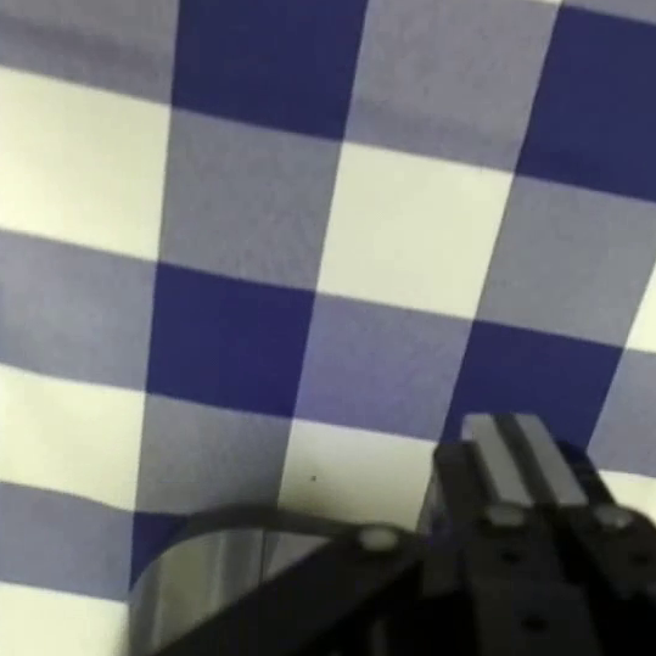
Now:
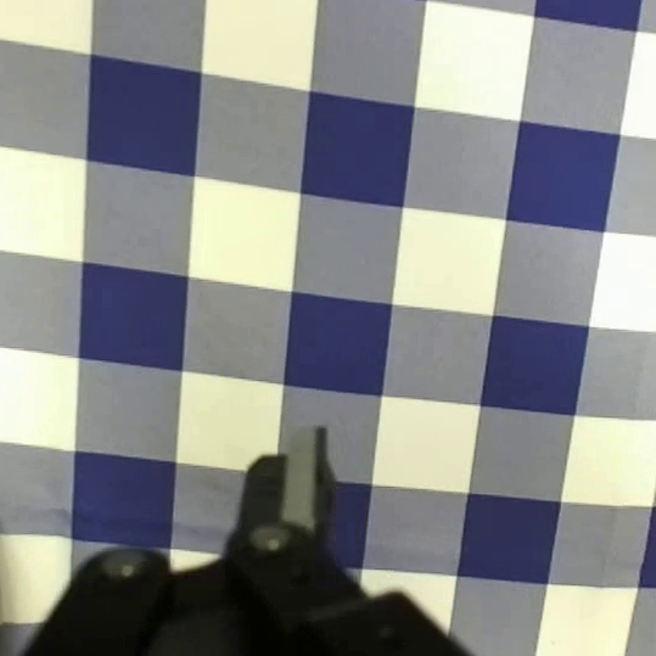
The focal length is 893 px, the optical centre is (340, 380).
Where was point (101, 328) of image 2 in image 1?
out of view
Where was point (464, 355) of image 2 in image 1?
out of view
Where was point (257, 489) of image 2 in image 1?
on the gripper
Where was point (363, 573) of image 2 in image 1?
[341, 151]
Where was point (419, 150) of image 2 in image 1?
out of view
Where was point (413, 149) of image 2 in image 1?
out of view
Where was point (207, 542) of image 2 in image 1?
[56, 57]
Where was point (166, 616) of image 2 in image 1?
on the gripper
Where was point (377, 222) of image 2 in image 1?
out of view
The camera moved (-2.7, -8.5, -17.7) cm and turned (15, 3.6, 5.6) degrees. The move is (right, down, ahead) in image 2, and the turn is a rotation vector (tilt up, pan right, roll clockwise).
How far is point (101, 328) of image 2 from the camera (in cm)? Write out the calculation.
Match in image 1: out of view, so can't triangulate
Estimated depth ≈ 37.3 cm
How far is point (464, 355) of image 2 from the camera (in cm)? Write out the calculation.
Match in image 1: out of view, so can't triangulate
Estimated depth ≈ 38.7 cm
